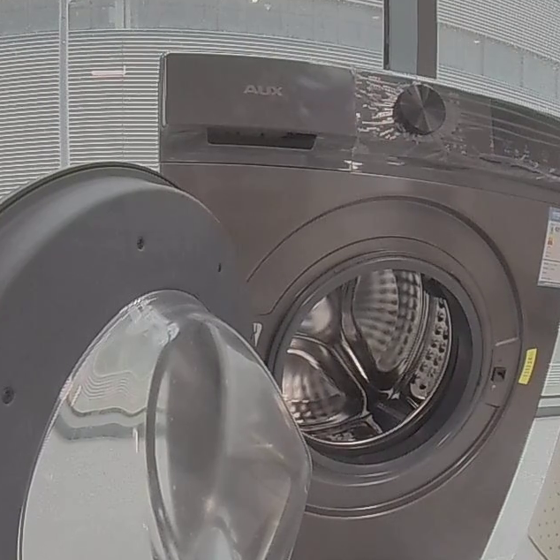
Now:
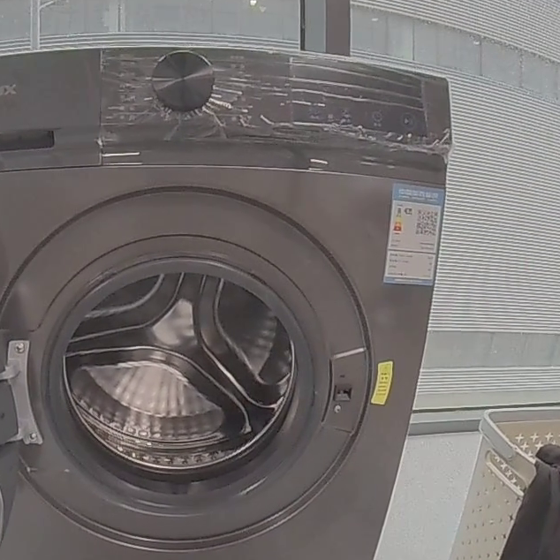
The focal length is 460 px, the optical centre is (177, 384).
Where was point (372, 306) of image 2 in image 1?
[527, 303]
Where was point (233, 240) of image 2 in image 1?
[438, 245]
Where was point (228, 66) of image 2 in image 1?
[449, 101]
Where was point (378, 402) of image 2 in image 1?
[523, 382]
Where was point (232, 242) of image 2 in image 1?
[437, 246]
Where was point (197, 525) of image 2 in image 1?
[373, 492]
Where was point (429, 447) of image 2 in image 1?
hidden
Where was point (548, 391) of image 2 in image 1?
out of view
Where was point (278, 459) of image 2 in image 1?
[444, 431]
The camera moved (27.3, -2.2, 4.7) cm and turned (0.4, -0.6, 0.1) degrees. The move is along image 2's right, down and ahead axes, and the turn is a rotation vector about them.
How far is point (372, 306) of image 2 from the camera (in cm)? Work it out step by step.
Match in image 1: (527, 303)
Lens distortion: too large to triangulate
Depth by eye ≈ 48.6 cm
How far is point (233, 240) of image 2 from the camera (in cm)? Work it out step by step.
Match in image 1: (438, 245)
Lens distortion: too large to triangulate
Depth by eye ≈ 46.4 cm
